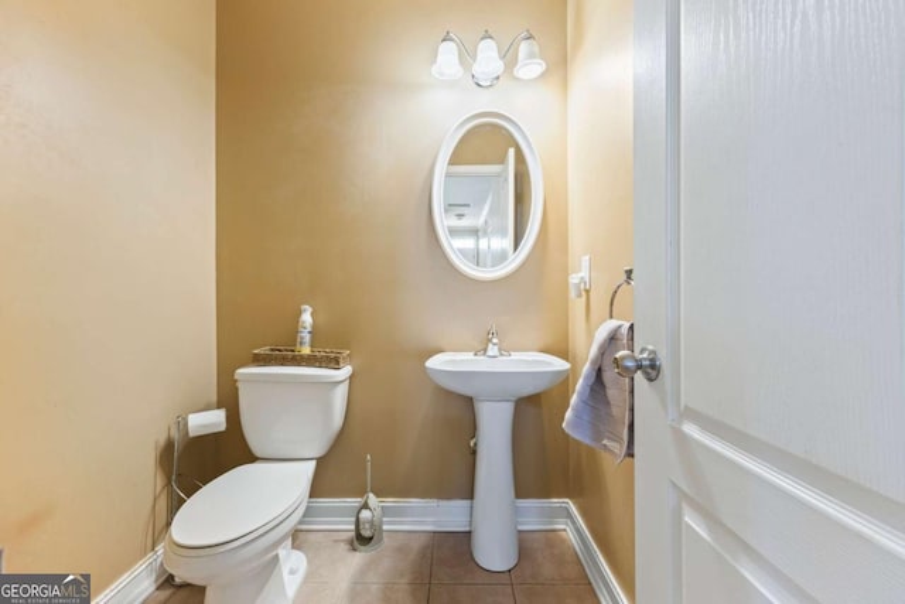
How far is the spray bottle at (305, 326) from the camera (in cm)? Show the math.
Edge pixels: (307, 304), (302, 353)
True span across the view ≈ 20.8 cm
Span in the image = √((307 − 302)² + (353 − 304)²) = 49 px
Focal length ≈ 370 px
Depth = focal length × true span ÷ span in the image = 370 × 20.8 ÷ 49 = 157.1 cm
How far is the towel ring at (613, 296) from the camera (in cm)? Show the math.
Edge pixels: (633, 268), (608, 316)
True span across the view ≈ 14.8 cm
Span in the image = √((633 − 608)² + (316 − 268)²) = 54 px
Depth = focal length × true span ÷ span in the image = 370 × 14.8 ÷ 54 = 101.4 cm
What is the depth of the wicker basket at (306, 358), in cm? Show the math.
Edge pixels: (251, 355), (350, 359)
True span across the view ≈ 40.3 cm
Span in the image = √((350 − 251)² + (359 − 355)²) = 99 px
Depth = focal length × true span ÷ span in the image = 370 × 40.3 ÷ 99 = 150.6 cm
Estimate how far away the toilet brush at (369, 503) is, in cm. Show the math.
Edge pixels: (370, 453), (360, 550)
True span across the view ≈ 39.7 cm
Span in the image = √((370 − 360)² + (550 − 453)²) = 98 px
Depth = focal length × true span ÷ span in the image = 370 × 39.7 ÷ 98 = 149.9 cm
